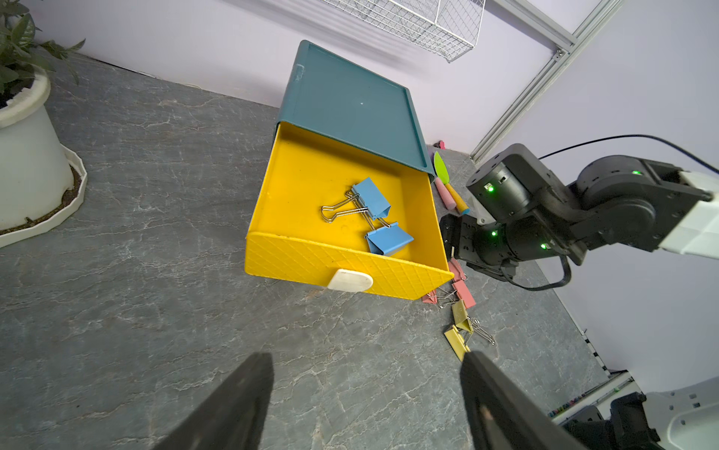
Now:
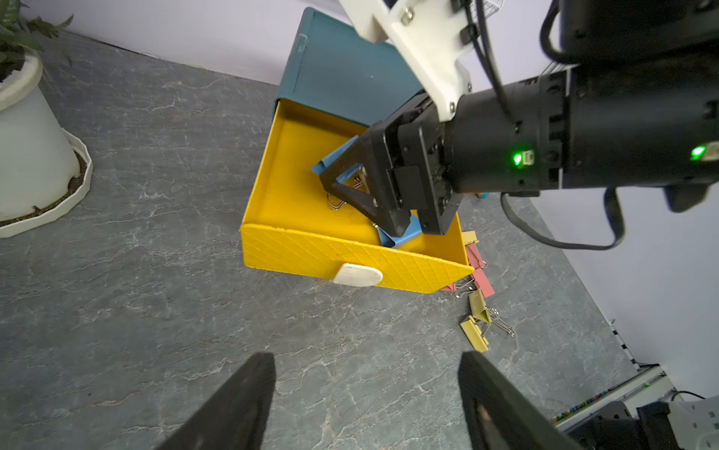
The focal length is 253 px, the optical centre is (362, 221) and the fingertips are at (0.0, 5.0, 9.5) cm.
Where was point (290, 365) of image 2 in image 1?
[281, 375]
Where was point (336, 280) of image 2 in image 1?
[330, 286]
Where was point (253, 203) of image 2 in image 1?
[257, 213]
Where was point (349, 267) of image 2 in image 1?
[343, 273]
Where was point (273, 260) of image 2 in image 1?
[273, 267]
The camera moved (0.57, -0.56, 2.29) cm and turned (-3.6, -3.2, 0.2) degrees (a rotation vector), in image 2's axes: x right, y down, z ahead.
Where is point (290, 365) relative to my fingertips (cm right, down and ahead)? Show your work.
Same point in image 1: (281, 375)
Lens distortion: small, but non-square pixels can throw off triangulation
Estimated depth ≈ 31.1 cm
Right of the camera ≈ -8.9 cm
Down from the camera ≈ 16.6 cm
From the fingertips = (right, down, depth) − fingertips = (-8.9, 16.6, 31.1) − (0.0, 5.0, 9.5) = (-8.9, 11.6, 21.6) cm
Between the fingers? no
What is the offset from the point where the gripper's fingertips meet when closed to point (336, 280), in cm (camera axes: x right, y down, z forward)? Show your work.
Same point in image 1: (330, 286)
Lens distortion: small, but non-square pixels can throw off triangulation
Estimated depth ≈ 21.1 cm
Right of the camera ≈ -2.2 cm
Down from the camera ≈ 4.6 cm
From the fingertips = (right, down, depth) − fingertips = (-2.2, 4.6, 21.1) − (0.0, 5.0, 9.5) = (-2.2, -0.4, 11.6) cm
Between the fingers? no
